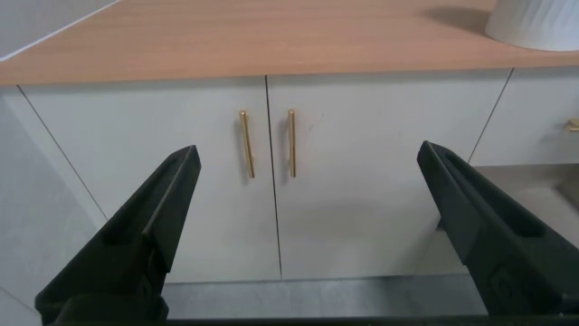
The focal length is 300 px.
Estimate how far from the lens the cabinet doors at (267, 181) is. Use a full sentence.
In this image, the depth of the cabinet doors at (267, 181) is roughly 62.5 cm.
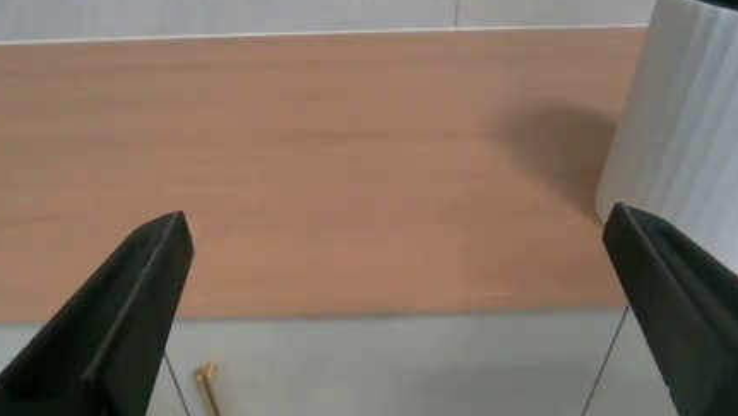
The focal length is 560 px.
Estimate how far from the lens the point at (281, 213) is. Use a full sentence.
In this image, the depth of the point at (281, 213) is roughly 51.7 cm.
